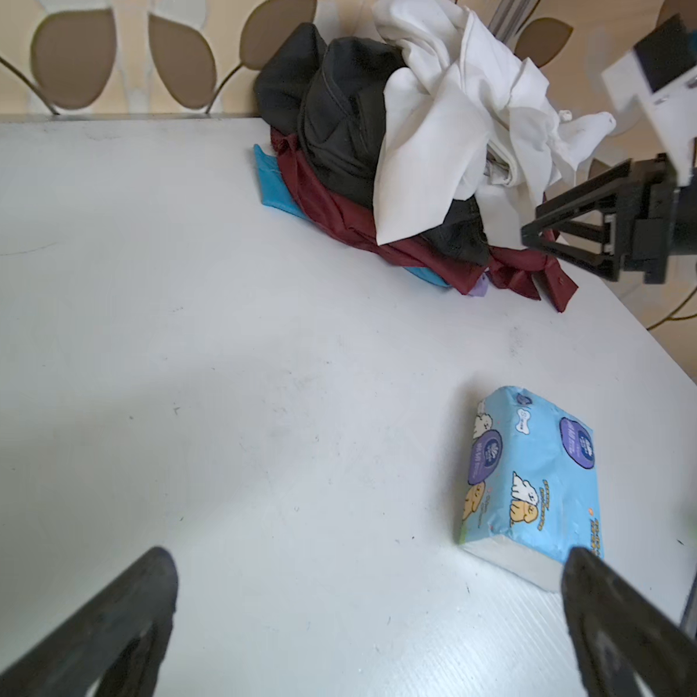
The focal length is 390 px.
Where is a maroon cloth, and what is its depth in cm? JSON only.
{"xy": [419, 256], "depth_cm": 47.4}
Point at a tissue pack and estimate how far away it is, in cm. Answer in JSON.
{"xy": [529, 477], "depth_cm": 30.6}
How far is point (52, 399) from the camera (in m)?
0.263
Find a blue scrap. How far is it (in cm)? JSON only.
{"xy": [273, 186], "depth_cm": 45.3}
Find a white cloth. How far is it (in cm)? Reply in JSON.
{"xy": [448, 109], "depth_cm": 41.2}
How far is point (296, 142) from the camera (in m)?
0.464
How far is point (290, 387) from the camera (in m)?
0.336
